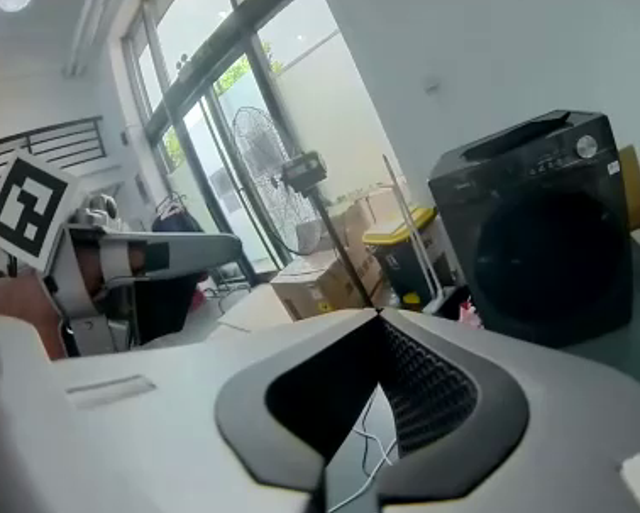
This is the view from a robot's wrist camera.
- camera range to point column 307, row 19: 1.50 meters
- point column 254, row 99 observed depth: 2.14 meters
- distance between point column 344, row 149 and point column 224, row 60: 1.63 meters
